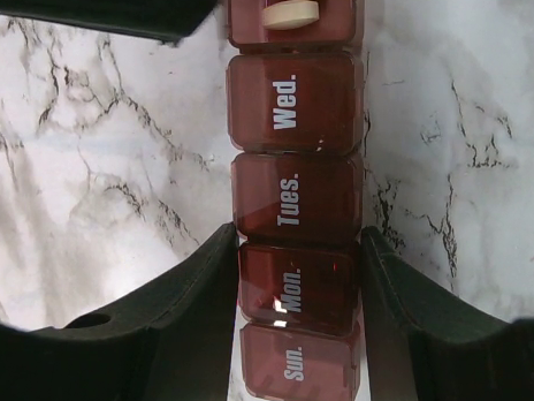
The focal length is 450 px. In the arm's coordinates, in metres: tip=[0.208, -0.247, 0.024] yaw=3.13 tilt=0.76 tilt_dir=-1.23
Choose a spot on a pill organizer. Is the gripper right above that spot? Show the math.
Pill organizer: at (299, 369)
Spot straight below the gripper: (302, 238)
Offset right in the picture ~ 0.002 m
Offset up in the picture ~ -0.040 m
Picture right, in the arm's axes = (cos(yaw), sin(yaw)) = (cos(3.13), sin(3.13)) = (-1.000, 0.012)
Picture up, in the arm's axes = (-sin(yaw), cos(yaw)) = (-0.012, -1.000)
Move = offset right * picture right + offset up * picture up = 0.002 * (-1.000, 0.012) + (-0.040) * (-0.012, -1.000) = (-0.002, 0.040) m
New position = tip + move = (0.208, -0.247) + (-0.002, 0.040) = (0.206, -0.207) m
Distance to move = sqrt((-0.002)**2 + 0.040**2) = 0.040 m
Lined up (within 0.02 m)? 0.040 >= 0.02, so no
